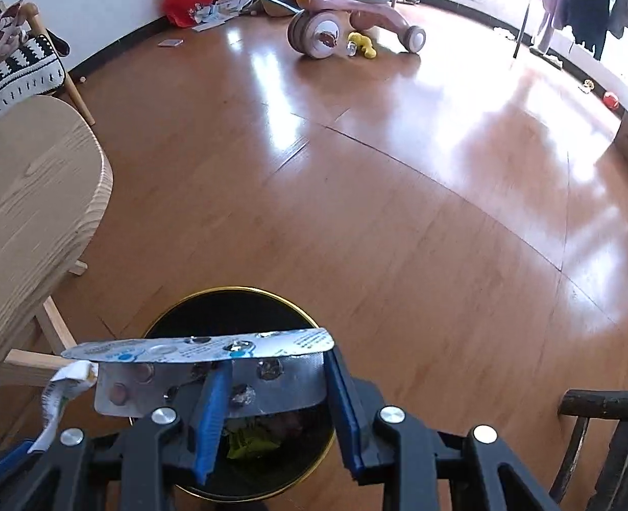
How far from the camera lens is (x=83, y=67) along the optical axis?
1.240 m

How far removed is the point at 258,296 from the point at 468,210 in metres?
0.636

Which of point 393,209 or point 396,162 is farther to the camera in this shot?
point 396,162

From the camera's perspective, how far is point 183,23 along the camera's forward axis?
4.829 ft

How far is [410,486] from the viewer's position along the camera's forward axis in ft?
0.163

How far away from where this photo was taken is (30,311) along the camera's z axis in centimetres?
14.9

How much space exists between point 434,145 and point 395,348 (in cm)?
62.9

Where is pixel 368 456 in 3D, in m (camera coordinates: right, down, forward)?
(0.014, 0.047, 0.063)

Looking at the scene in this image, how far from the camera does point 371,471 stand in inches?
2.37

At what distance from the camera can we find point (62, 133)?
0.234m

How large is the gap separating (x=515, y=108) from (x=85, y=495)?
1.574 metres

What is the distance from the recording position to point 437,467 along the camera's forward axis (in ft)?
0.206

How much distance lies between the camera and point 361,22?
119.6 centimetres

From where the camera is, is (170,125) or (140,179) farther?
(170,125)

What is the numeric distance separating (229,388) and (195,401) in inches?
0.81

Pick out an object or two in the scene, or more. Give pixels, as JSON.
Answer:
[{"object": "silver blister pack", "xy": [202, 368]}]

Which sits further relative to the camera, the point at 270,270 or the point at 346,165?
the point at 346,165

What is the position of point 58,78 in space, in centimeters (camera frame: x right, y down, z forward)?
(-84.2, -64.7, 67.3)
